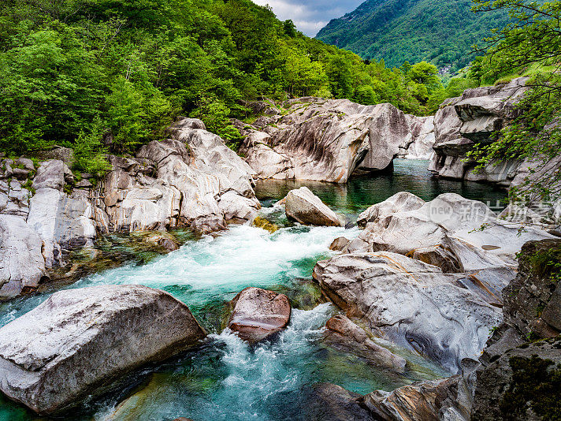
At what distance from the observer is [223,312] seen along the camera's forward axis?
9637 millimetres

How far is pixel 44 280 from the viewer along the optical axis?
11.1 m

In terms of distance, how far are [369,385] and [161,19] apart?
124 feet

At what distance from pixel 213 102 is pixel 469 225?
103 feet

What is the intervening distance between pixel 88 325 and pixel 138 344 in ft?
3.93

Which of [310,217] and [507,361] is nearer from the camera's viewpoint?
[507,361]

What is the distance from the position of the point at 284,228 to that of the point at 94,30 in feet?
76.2

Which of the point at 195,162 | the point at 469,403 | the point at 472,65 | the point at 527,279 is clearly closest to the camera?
the point at 469,403

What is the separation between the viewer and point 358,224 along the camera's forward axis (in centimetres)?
1844

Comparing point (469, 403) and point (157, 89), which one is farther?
point (157, 89)

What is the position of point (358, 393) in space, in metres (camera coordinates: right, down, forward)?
(1.68, 3.88, 6.33)

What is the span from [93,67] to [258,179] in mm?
18916

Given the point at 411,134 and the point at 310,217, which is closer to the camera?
the point at 310,217

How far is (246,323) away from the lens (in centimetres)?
893

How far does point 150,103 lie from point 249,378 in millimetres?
21919

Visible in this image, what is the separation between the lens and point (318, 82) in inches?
2176

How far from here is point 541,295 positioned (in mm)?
4947

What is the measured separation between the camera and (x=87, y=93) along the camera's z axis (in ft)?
60.6

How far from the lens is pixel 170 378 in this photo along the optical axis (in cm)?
693

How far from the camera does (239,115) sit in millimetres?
42124

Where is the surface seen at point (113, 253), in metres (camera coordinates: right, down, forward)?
(-7.51, 1.94, 13.77)

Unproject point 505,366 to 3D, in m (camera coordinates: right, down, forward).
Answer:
(2.51, 1.73, 3.26)

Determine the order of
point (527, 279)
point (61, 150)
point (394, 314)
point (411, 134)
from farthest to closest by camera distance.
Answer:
point (411, 134)
point (61, 150)
point (394, 314)
point (527, 279)
